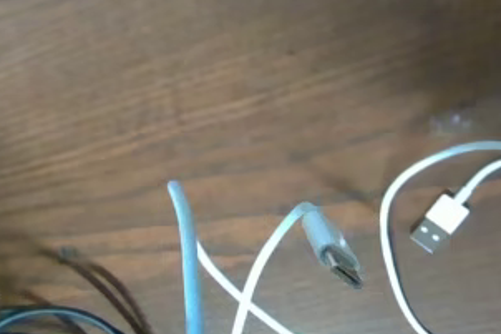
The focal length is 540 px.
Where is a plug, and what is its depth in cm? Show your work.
Location: (443, 218)
Edges: (421, 244), (457, 201)
Span in pixels = √((457 − 421)² + (244 − 201)²) = 56 px
Real span ≈ 2.6 cm
Distance = focal length × real span / span in pixels = 540 × 2.6 / 56 = 25.1 cm
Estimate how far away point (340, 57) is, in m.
0.28
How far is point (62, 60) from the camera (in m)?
0.35
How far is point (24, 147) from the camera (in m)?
0.35
